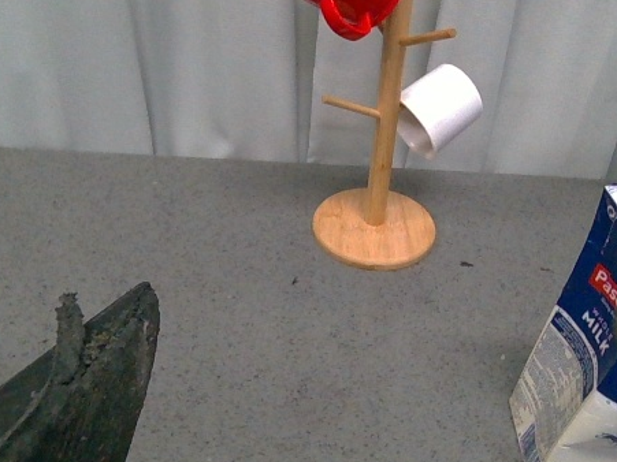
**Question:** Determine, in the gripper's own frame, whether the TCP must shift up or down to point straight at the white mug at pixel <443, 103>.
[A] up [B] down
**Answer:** [B]

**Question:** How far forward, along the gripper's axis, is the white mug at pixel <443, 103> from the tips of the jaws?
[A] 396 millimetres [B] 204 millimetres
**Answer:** [A]

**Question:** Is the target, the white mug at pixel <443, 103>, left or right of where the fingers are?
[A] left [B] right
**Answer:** [B]

